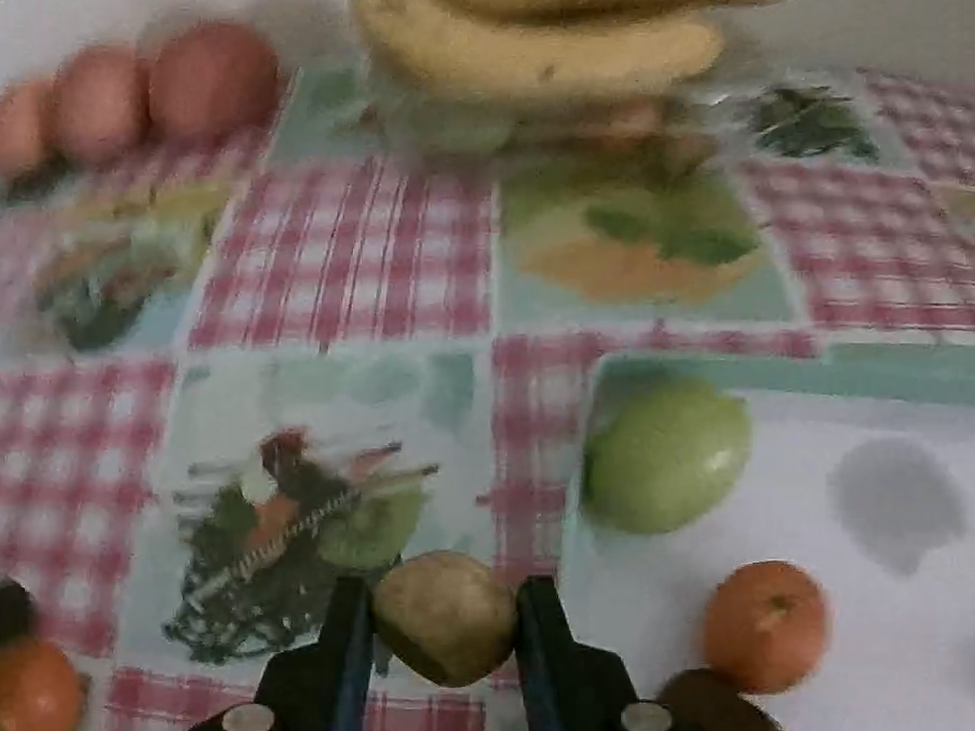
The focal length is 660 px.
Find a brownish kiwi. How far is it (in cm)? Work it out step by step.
Position in the image: (447, 618)
Edge pixels: (382, 577), (509, 655)
Span in the image = √((509 − 382)² + (655 − 577)²) = 149 px
Real span ≈ 2.7 cm
Depth = focal length × real span ÷ span in the image = 660 × 2.7 ÷ 149 = 12.0 cm
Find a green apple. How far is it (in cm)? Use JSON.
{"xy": [667, 449], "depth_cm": 17.0}
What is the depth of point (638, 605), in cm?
18.1
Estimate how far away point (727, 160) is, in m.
0.291
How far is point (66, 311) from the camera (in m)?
0.285
